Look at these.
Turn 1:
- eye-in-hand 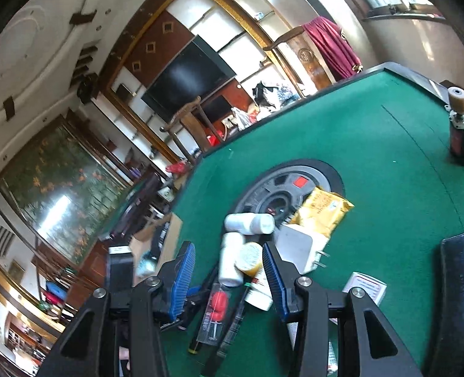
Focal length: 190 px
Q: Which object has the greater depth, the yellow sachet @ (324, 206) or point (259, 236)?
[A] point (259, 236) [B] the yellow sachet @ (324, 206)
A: A
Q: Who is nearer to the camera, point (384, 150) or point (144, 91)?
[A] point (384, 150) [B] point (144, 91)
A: A
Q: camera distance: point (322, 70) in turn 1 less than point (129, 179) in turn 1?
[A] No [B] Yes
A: B
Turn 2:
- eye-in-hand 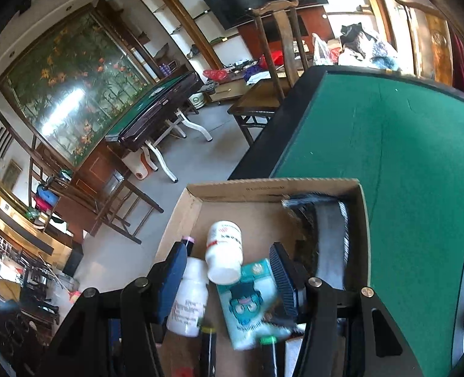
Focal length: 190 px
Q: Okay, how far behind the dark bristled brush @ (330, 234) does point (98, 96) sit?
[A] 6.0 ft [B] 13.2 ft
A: A
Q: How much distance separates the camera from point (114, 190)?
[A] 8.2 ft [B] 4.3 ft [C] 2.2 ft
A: B
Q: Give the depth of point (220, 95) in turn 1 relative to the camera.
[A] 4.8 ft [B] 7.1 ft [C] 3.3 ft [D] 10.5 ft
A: B
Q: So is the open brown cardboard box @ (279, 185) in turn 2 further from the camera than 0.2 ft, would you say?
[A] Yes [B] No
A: A
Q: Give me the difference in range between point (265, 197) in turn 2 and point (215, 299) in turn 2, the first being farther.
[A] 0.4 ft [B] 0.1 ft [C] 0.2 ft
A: B
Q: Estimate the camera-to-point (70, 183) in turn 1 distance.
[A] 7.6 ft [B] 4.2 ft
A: A
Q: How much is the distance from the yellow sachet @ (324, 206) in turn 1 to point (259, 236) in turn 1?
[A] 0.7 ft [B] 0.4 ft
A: B
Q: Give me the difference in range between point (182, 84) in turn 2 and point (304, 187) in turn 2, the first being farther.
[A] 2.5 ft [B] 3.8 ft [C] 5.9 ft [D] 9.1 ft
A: B
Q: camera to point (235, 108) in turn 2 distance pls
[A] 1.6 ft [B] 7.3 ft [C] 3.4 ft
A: C
